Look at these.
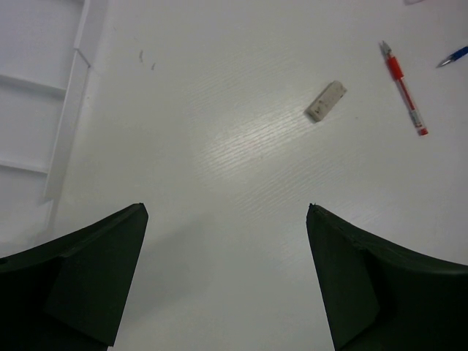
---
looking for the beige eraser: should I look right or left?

Right

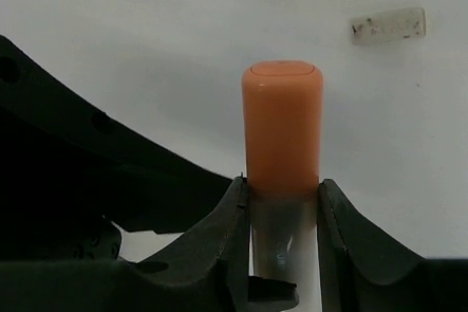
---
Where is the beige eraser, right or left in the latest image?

Right

